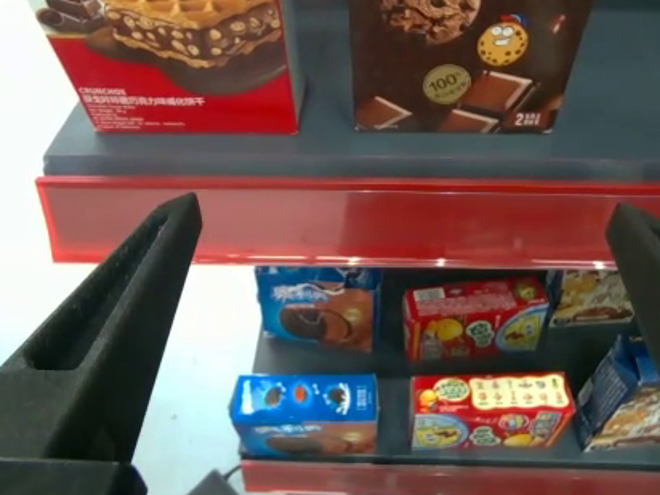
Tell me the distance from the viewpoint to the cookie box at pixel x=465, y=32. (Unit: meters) 0.200 m
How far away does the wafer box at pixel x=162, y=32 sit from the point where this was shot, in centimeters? 21.0 cm
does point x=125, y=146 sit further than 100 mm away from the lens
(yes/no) Yes
